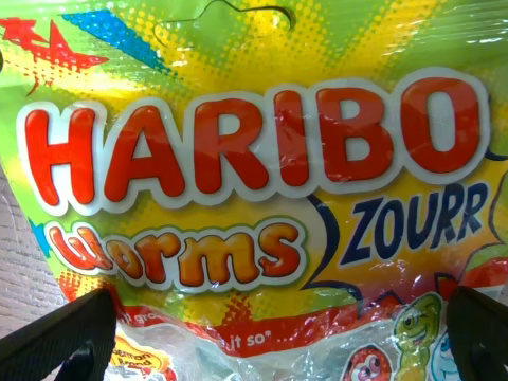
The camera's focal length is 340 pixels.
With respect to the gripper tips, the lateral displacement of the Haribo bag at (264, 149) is 0.1 inches left.
